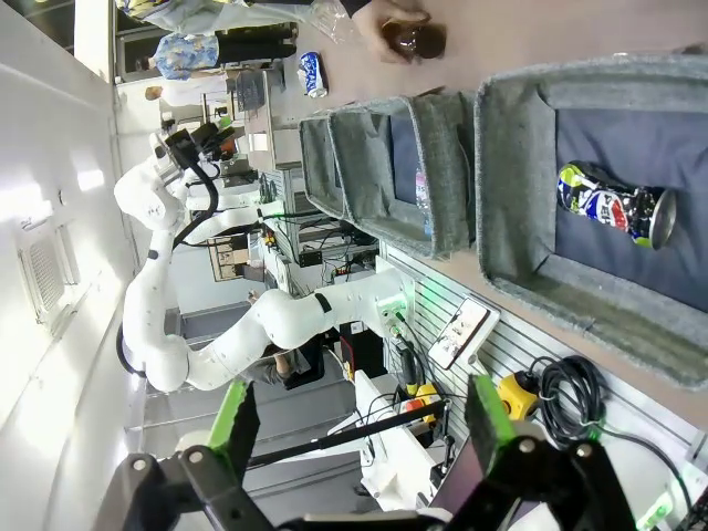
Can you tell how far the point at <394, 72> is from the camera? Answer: 65.1 cm
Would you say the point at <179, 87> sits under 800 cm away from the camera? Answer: Yes
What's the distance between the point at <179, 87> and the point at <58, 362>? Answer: 348.2 cm
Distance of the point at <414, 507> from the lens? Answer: 102.6 cm
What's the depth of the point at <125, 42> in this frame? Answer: 413.8 cm
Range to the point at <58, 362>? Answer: 237.4 cm
